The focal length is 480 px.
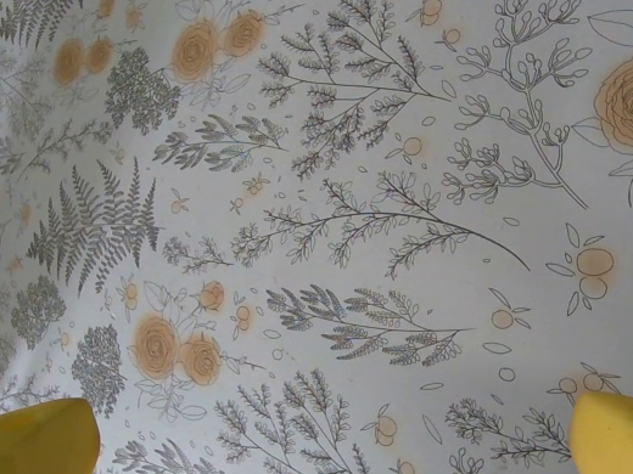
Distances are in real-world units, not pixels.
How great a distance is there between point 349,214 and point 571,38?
12.4 centimetres

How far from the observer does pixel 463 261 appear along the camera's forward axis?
209 millimetres

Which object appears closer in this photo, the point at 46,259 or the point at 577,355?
the point at 577,355

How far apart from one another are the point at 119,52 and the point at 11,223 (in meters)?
0.18

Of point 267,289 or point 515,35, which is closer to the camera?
point 515,35

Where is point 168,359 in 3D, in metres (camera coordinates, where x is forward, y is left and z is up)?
(0.298, 0.092, -0.076)

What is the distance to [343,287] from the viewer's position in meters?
0.24

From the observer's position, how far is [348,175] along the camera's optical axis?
244mm

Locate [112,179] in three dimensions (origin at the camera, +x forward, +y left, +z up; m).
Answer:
(0.345, 0.147, 0.042)

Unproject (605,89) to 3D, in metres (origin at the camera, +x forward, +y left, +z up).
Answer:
(0.186, -0.116, 0.059)

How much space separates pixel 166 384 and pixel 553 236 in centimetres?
23.6

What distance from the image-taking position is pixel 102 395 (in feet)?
1.07

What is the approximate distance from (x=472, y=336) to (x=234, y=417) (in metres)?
0.14

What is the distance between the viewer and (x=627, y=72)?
7.20 inches

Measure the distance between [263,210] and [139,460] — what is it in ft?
0.59

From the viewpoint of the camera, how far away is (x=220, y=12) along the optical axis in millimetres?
305

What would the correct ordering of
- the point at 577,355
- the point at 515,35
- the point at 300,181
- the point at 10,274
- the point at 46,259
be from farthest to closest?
the point at 10,274
the point at 46,259
the point at 300,181
the point at 515,35
the point at 577,355

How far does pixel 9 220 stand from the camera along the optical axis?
1.362ft

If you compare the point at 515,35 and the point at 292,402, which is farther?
the point at 292,402

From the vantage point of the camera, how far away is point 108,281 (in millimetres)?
336

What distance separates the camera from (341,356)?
9.27 inches

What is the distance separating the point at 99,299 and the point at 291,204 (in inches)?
6.79

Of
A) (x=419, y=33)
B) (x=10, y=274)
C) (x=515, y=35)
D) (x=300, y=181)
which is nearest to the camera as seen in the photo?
(x=515, y=35)
